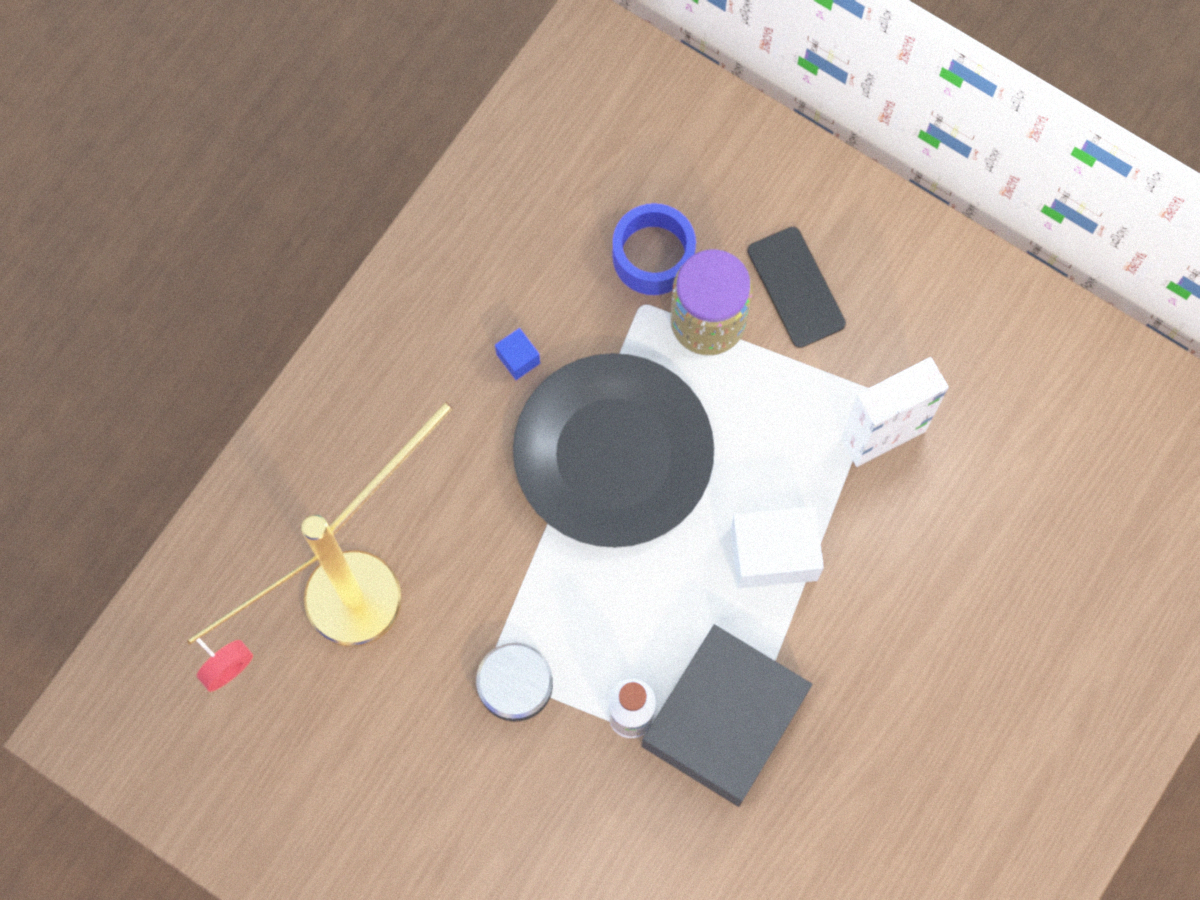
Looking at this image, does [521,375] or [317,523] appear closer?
[317,523]

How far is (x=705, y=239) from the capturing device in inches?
102.89

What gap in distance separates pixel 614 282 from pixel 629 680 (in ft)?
1.65

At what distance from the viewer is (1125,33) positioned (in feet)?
11.12

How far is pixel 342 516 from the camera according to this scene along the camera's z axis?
2199 millimetres

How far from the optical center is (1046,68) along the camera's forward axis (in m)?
3.37

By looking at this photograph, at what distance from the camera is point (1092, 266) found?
8.545 ft

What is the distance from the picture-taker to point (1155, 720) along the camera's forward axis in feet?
8.07

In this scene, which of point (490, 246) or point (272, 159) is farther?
point (272, 159)

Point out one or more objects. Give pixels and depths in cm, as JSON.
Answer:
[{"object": "block", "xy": [517, 354], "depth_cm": 253.6}]

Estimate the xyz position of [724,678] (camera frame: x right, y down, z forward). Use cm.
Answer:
(13.7, 25.1, 240.7)

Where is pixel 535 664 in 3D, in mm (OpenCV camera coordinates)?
(-72, 239, 2441)

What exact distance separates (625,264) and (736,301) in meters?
0.17

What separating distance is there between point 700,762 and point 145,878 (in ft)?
3.37

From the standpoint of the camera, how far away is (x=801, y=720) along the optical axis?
2461 millimetres

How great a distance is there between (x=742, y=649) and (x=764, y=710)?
7.1 centimetres

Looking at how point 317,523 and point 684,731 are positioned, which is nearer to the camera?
point 317,523

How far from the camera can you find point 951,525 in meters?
2.52
